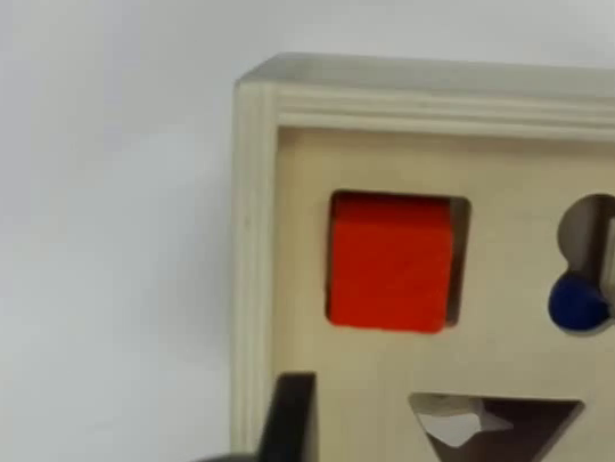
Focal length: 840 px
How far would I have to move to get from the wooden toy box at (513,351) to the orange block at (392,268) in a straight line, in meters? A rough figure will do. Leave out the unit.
0.04
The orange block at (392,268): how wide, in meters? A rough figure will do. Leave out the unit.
0.03
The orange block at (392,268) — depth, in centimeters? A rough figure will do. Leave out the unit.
20
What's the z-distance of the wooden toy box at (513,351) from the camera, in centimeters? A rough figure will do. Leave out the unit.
22
